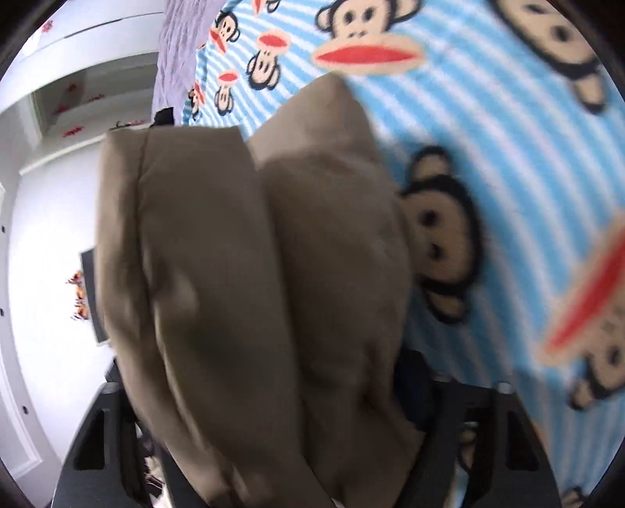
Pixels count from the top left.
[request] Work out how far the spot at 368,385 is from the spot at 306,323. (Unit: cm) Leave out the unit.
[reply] 3.4
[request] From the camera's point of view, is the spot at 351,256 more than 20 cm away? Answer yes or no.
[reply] No.
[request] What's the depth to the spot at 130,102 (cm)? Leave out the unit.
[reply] 179.4
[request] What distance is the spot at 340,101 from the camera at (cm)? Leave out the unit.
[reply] 11.6
